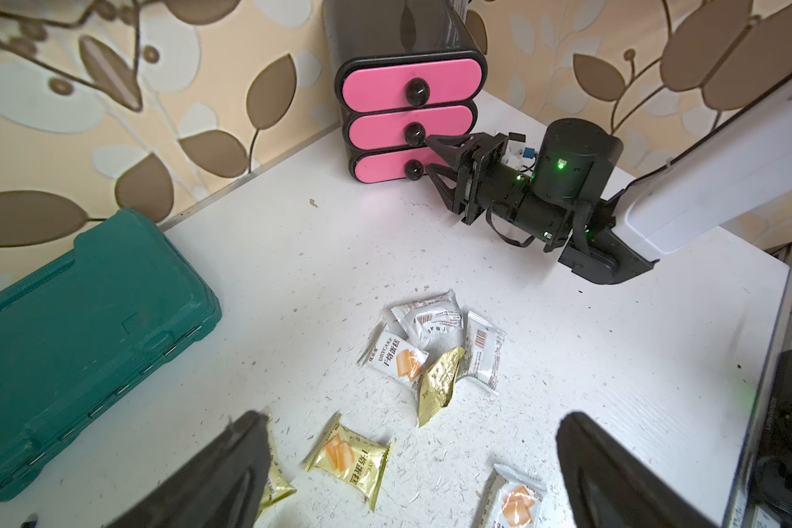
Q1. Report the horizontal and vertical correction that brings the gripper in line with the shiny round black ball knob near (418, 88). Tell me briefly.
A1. Approximately 4 mm to the right and 90 mm up.

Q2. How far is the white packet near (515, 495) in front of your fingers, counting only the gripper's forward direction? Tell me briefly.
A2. Approximately 105 mm.

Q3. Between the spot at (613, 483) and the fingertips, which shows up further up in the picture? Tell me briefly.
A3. The fingertips are further up in the picture.

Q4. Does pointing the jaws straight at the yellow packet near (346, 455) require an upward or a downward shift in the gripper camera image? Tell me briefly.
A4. Down.

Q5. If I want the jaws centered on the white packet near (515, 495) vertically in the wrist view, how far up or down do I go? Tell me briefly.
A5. Looks like 247 mm down.

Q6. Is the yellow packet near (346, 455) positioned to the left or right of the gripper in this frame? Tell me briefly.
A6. It's left for the yellow packet near (346, 455).

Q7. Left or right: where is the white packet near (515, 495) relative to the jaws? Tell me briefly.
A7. Going by the photo, right.

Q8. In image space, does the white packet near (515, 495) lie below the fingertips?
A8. Yes.

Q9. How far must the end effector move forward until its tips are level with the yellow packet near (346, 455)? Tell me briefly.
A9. About 119 mm, forward only.

